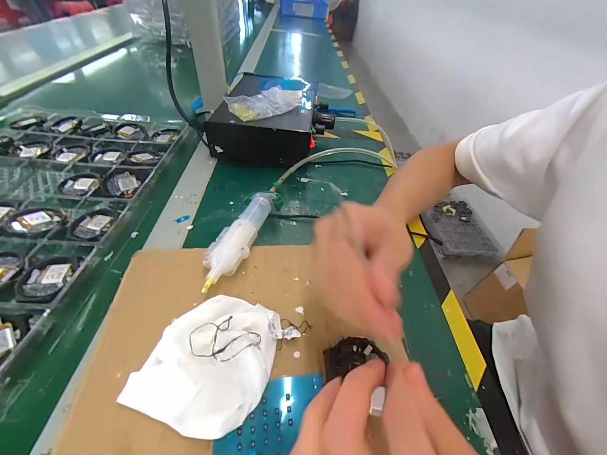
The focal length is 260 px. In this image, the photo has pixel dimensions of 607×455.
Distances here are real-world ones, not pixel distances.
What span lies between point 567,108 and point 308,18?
169.5cm

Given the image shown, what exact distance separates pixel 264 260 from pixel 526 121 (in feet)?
1.130

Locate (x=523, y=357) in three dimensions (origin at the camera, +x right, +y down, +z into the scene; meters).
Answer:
(0.306, 0.180, 0.354)

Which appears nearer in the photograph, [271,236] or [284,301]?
[284,301]

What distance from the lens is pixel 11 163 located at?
1.197ft

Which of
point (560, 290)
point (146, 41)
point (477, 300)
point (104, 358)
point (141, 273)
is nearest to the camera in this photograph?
point (104, 358)

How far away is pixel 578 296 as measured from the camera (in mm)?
257

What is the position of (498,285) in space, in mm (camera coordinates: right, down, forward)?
(798, 238, 1043)

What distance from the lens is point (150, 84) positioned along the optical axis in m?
1.060

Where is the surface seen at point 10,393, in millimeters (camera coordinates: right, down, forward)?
(-216, 122, 188)

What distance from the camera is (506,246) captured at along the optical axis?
1326mm

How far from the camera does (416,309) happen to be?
0.261 m

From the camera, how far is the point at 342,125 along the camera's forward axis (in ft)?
1.673

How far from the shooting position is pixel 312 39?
118.5 centimetres

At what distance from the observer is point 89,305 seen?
0.795 feet

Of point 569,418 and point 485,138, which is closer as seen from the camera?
point 569,418

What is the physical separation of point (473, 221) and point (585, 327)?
1356 millimetres

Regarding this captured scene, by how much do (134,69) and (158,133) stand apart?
846mm

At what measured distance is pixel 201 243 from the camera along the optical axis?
293 millimetres

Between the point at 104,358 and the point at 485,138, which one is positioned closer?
the point at 104,358

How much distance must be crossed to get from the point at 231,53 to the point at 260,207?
3.407ft

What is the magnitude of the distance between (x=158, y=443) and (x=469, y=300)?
4.017 ft

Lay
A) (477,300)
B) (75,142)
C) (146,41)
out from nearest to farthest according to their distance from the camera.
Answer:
(75,142) → (146,41) → (477,300)
